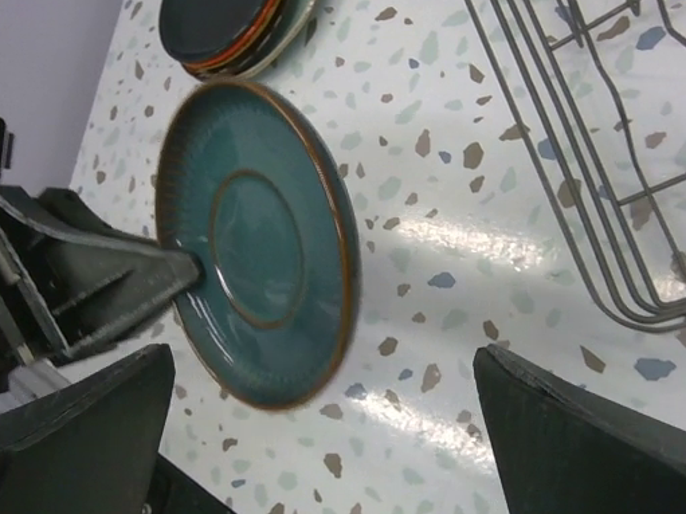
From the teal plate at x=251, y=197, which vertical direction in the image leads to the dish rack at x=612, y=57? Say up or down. up
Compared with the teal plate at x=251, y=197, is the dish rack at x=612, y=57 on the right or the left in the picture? right
